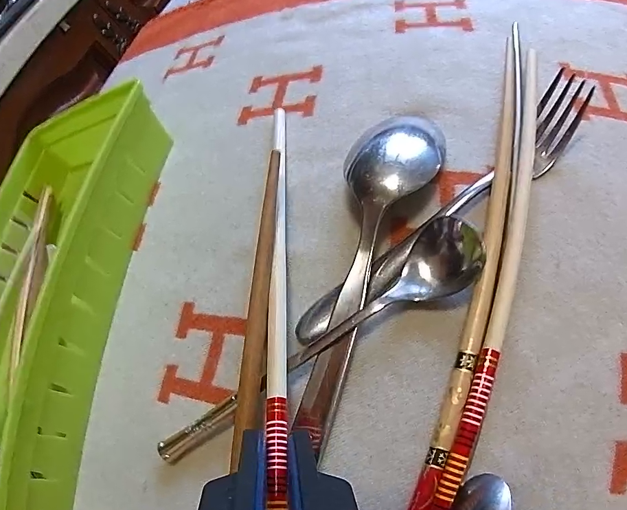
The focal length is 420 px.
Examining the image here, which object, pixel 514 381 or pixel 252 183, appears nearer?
pixel 514 381

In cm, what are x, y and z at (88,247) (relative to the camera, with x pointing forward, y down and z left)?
(17.8, -0.7, 10.4)

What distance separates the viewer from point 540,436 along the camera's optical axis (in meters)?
0.109

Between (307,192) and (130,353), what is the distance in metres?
0.109

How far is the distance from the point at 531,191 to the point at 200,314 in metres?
0.147

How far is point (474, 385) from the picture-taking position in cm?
11.5

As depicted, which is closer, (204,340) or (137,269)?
(204,340)

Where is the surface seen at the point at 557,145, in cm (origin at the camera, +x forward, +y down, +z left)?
(15.4, -5.1, -10.3)

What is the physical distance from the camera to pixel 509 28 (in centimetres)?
20.1

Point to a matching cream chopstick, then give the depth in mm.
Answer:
(275, 281), 159 mm

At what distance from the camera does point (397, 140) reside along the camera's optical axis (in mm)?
174

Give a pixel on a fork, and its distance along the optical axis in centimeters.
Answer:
(556, 117), 16.2 centimeters

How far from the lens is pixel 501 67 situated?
187mm

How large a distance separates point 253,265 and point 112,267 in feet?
0.252

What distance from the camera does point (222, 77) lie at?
0.260 m

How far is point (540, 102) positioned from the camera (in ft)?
0.552

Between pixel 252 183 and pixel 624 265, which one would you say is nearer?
pixel 624 265

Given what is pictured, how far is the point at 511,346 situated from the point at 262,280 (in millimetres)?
95

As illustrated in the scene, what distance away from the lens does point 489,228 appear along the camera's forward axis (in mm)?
139
